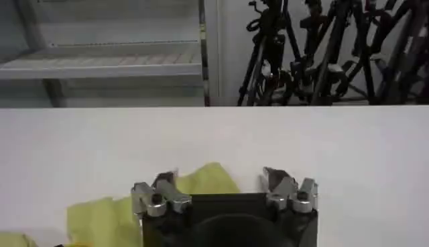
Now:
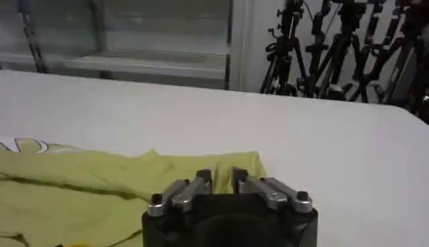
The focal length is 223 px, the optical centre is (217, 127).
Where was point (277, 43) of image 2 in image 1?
[261, 20]
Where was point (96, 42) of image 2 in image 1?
[28, 39]
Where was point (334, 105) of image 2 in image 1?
[387, 114]
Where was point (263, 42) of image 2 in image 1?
[243, 19]
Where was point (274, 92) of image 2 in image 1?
[263, 83]
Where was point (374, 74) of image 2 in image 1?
[375, 46]
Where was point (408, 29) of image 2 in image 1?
out of view
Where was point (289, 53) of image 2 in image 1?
[281, 31]
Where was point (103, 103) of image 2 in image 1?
out of view
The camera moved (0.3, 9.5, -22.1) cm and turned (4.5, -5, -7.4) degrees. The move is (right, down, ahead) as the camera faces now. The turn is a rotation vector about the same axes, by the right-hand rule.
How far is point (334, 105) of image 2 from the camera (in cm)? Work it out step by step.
Same point in image 1: (387, 114)
Lens distortion: small
Without the rotation = (387, 114) rotated by (-4.5, 5, 7.4) degrees = (420, 156)
Shift in x = 420 - 334 = 86 px
Pixels from centre = 420 - 217 = 203 px
Depth = (focal length × move right - pixels from centre × move ahead) / shift = (223 × 0.3 - 203 × (-22.1)) / 86 = (66.9 - (-4486.3)) / 86 = 4553.2 / 86 = 52.9 cm
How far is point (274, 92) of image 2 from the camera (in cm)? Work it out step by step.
Same point in image 1: (263, 83)
Lens distortion: small
Without the rotation = (263, 83) rotated by (-4.5, 5, 7.4) degrees = (287, 108)
Shift in y = 108 - 92 = 16 px
Pixels from centre = 108 - 127 = -19 px
Depth = (focal length × move down - pixels from centre × move ahead) / shift = (223 × 9.5 - (-19) × (-22.1)) / 16 = (2118.5 - 419.9) / 16 = 1698.6 / 16 = 106.2 cm
